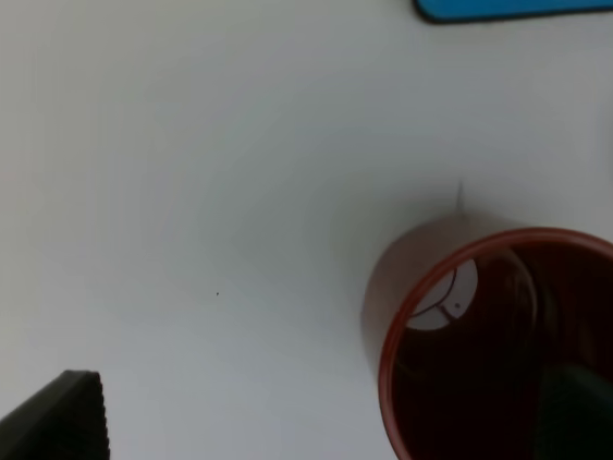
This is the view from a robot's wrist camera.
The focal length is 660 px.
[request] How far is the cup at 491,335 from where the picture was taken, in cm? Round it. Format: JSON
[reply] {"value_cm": 26}
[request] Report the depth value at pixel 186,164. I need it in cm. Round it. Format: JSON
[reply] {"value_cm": 25}
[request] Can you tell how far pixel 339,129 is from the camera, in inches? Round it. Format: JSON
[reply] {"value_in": 10}
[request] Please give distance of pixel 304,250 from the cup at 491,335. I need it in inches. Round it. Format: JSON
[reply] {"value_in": 3}
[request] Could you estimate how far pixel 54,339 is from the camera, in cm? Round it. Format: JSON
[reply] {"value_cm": 26}
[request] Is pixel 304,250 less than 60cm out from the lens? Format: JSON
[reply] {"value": true}
